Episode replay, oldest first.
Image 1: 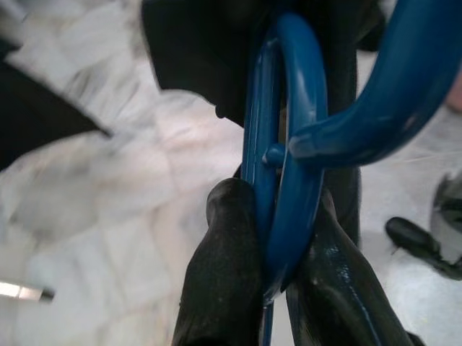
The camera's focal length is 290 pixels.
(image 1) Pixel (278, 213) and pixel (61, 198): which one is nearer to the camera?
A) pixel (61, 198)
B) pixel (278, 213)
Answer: B
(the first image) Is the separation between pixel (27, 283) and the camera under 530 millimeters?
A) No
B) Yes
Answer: A
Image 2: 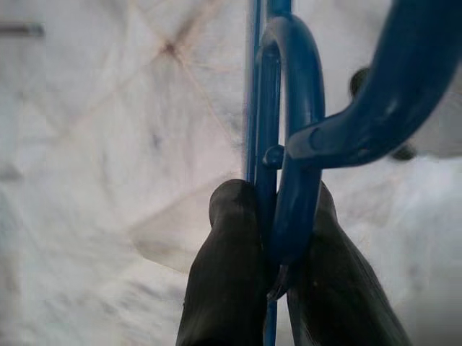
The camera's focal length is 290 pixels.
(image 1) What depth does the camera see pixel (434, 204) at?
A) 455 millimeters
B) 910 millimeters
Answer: A
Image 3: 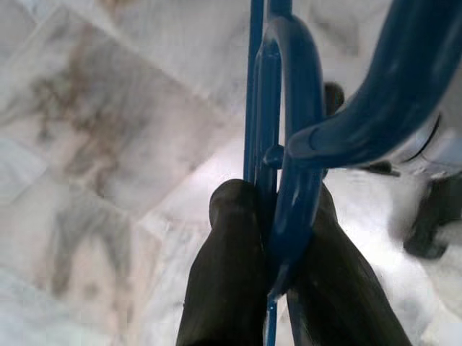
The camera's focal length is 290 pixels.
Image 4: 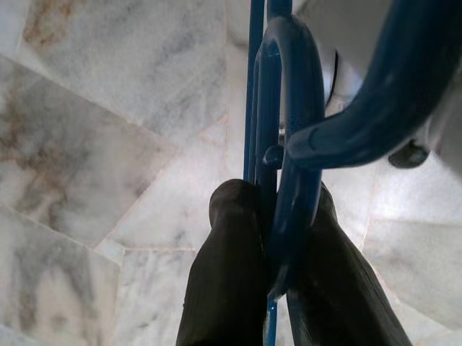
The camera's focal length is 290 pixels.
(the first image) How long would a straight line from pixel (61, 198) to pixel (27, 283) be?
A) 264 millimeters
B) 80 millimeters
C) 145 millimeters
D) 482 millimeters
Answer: A
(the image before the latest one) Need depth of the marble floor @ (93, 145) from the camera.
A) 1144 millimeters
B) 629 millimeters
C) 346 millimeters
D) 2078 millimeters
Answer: B
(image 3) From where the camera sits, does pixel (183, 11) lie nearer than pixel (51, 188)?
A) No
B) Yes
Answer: B
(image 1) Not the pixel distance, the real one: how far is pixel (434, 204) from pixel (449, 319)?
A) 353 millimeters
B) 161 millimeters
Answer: A
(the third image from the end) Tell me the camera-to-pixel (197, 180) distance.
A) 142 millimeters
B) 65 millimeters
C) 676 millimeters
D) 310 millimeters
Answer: C
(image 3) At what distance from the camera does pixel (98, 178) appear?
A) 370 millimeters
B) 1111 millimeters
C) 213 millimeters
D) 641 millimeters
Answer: D
